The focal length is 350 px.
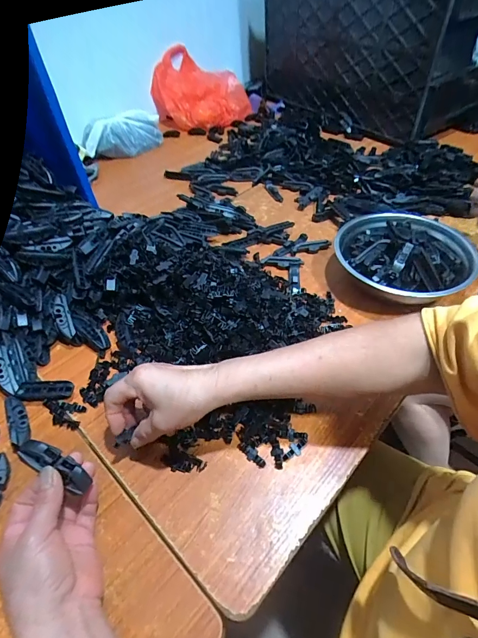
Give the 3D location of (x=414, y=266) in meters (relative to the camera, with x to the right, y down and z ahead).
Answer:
(0.251, -0.075, 0.502)

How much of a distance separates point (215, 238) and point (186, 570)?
518 mm

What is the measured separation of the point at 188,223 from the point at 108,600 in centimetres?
55.8

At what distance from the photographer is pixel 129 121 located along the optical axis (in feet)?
3.145

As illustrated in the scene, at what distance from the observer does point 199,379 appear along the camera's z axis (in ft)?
1.117

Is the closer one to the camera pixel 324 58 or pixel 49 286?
pixel 49 286

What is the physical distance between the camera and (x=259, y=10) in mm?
1068

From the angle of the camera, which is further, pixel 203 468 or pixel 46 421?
pixel 46 421

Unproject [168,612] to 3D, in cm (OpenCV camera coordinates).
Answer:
(-6.1, 25.4, 30.4)

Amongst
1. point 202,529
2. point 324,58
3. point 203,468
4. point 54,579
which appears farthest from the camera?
point 324,58

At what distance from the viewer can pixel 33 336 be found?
48.6 centimetres

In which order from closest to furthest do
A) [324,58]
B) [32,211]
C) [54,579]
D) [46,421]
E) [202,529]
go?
[54,579] < [202,529] < [46,421] < [32,211] < [324,58]

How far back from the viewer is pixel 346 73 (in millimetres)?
975

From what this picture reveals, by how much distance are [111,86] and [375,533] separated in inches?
51.05

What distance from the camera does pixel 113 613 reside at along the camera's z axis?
30.4 cm

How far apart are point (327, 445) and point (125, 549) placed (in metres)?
0.231

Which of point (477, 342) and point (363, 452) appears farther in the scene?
point (363, 452)

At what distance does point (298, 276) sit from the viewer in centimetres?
57.7

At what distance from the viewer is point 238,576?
0.317 meters

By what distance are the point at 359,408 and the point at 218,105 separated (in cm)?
101.8

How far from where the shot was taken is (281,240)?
65.5 cm

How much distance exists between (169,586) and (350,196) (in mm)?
713

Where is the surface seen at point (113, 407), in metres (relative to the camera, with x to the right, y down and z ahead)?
(-0.132, 0.093, 0.369)
